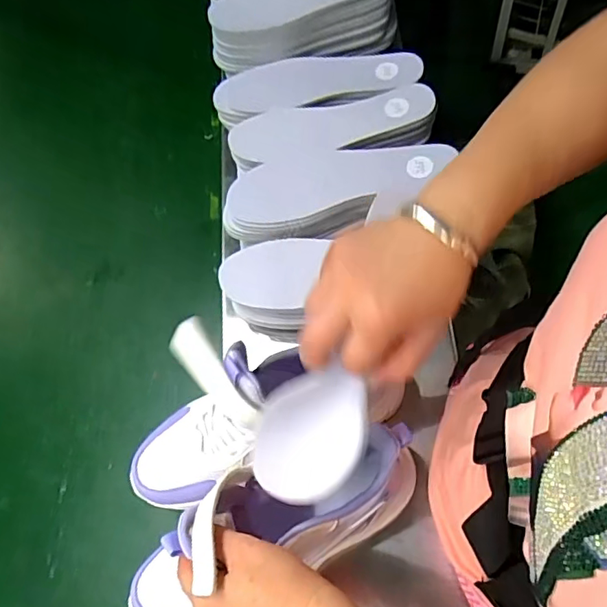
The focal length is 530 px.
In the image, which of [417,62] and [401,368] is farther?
[417,62]

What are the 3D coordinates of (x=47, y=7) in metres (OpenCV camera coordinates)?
(-0.483, -0.553, 1.110)

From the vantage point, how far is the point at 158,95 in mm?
795

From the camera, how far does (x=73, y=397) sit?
0.597 meters

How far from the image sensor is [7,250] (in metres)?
0.707

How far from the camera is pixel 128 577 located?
19.40 inches

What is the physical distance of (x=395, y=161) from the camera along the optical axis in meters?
0.561

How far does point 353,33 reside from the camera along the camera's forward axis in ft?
2.273

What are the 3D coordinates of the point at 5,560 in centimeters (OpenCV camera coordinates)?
(-29.7, 25.7, 51.7)

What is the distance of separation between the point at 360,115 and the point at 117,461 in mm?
463

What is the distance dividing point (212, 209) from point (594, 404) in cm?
55.2

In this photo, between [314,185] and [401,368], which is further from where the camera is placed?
[314,185]

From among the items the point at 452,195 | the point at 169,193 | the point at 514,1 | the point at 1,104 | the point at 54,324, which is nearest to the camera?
the point at 452,195

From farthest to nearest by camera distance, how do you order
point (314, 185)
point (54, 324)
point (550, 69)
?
point (54, 324), point (314, 185), point (550, 69)

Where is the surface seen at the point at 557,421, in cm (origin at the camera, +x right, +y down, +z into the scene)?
(11.5, 5.4, 22.9)

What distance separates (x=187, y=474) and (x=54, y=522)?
0.192 metres

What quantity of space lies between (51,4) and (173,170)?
2.016ft

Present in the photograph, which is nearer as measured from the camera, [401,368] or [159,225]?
[401,368]

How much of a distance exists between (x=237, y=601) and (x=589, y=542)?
0.207 meters

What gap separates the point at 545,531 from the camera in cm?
21.4

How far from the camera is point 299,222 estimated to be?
1.803 feet

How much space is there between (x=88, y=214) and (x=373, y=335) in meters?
0.538

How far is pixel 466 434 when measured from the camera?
0.337 meters
